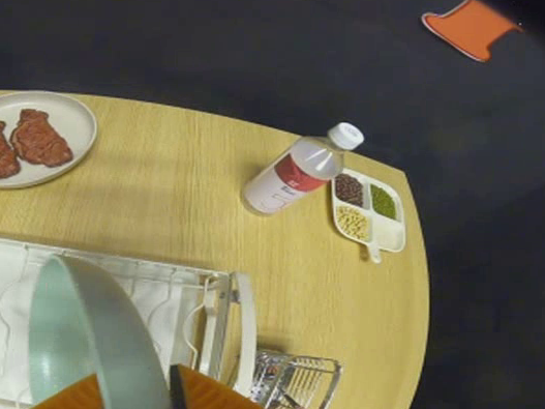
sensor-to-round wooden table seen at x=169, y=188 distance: 40.0 cm.
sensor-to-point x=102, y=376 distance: 8.0 cm.
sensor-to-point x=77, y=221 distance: 32.4 cm.
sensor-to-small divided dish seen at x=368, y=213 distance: 54.6 cm.
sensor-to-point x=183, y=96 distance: 49.6 cm.
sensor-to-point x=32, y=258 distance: 27.5 cm.
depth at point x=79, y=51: 38.2 cm.
